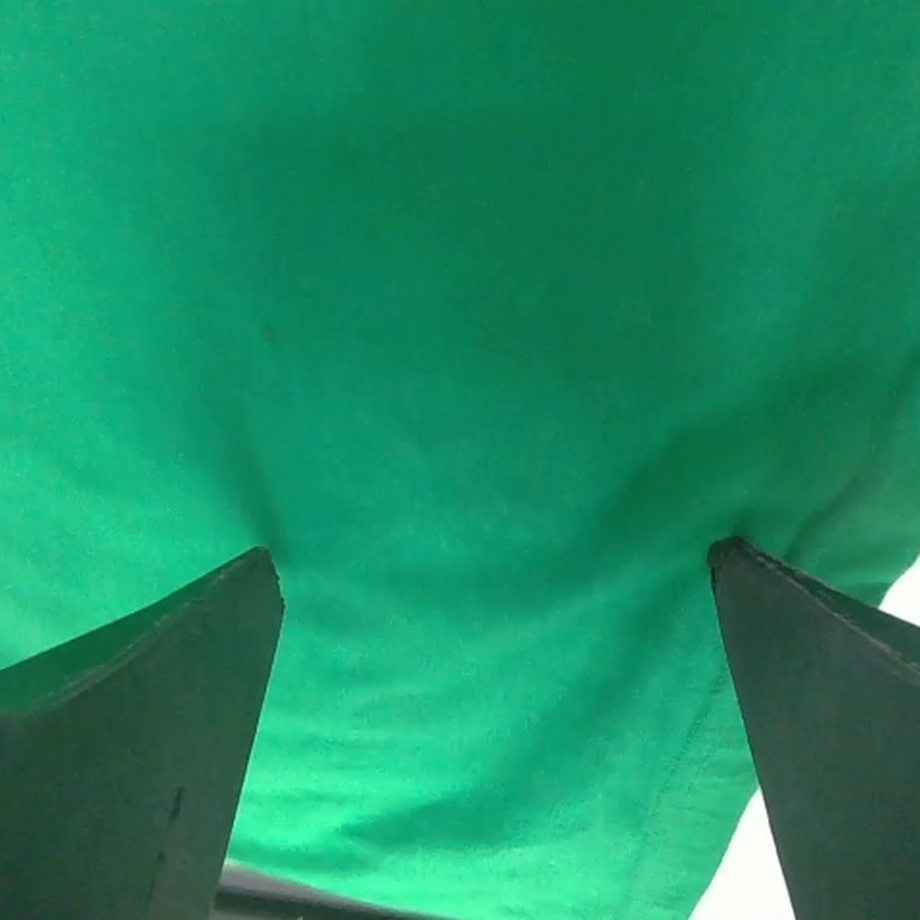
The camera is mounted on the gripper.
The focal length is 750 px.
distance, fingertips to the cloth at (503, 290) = 0.053 m
